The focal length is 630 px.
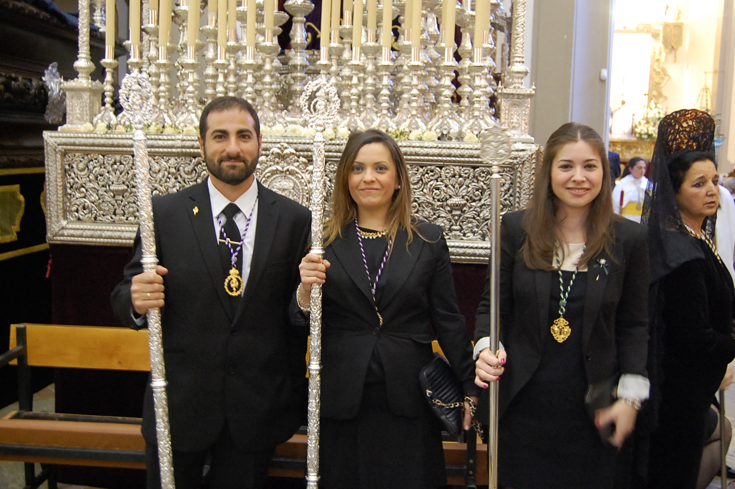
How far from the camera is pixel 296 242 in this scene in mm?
2246

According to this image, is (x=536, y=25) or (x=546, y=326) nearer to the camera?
(x=546, y=326)

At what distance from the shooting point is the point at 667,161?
2.67m

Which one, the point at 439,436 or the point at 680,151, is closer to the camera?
the point at 439,436

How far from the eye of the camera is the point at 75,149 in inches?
134

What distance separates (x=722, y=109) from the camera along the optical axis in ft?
37.1

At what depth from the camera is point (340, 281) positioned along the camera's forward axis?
2.17 m

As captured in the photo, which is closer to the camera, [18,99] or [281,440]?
[281,440]

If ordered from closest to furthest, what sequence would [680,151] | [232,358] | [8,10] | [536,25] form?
[232,358] < [680,151] < [8,10] < [536,25]

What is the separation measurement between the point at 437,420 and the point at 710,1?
1331cm

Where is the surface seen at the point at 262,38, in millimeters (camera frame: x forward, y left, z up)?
(3986, 666, 1302)

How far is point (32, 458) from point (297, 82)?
2.42 m

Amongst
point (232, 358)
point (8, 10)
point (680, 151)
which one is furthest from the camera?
point (8, 10)

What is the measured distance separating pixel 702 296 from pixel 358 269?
1.38 meters

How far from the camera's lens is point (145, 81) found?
243 cm

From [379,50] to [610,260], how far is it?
1.81 meters

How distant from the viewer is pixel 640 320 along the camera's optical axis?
2.15 m

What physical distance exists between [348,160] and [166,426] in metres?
1.09

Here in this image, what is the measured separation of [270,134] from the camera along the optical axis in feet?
10.8

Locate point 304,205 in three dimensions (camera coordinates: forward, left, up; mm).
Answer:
(3186, 317, 199)

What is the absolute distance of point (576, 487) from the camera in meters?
2.12

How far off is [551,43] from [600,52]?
3.36 feet

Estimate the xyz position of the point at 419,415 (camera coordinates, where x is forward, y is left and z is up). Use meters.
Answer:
(2.16, -0.18, -0.58)
